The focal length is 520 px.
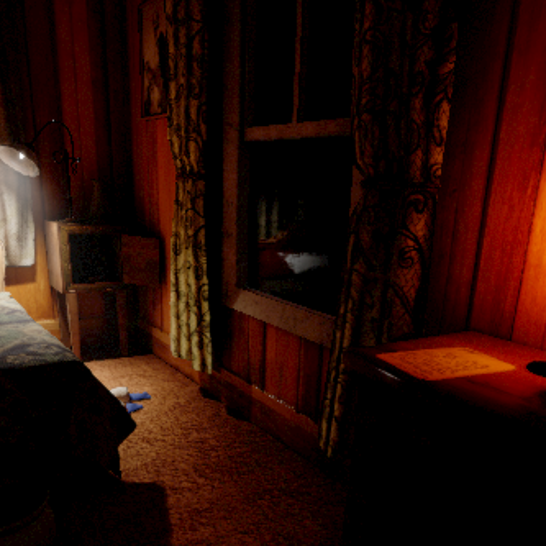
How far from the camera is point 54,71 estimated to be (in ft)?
12.5

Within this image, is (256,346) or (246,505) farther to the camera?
(256,346)

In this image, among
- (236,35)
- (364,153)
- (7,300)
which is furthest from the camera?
(7,300)

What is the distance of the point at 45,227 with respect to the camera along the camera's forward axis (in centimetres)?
380

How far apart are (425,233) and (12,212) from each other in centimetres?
291

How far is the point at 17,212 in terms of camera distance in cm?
366

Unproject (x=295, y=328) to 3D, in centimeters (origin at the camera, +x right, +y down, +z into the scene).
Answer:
(11, 26, 232)

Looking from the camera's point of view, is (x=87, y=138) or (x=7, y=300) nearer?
(x=7, y=300)

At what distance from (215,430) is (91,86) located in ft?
8.25

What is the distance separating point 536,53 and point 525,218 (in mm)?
415

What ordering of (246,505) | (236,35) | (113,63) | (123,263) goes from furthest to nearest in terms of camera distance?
(113,63), (123,263), (236,35), (246,505)

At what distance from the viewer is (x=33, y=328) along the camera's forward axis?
2.55 m

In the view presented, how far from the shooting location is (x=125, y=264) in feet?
12.3

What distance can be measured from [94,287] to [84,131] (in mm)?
1055

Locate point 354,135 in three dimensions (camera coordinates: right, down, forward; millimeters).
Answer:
(280, -430, 1812)

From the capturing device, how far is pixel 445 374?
111 centimetres

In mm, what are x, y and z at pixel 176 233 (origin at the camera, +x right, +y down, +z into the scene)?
(-509, -179, 3046)

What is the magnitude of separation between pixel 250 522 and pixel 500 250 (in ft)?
4.29

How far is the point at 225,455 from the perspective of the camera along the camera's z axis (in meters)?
2.40

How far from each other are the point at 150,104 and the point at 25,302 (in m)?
1.57

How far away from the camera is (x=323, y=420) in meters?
1.99

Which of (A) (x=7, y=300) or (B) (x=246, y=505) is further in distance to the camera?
(A) (x=7, y=300)

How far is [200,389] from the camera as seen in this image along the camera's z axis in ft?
10.7
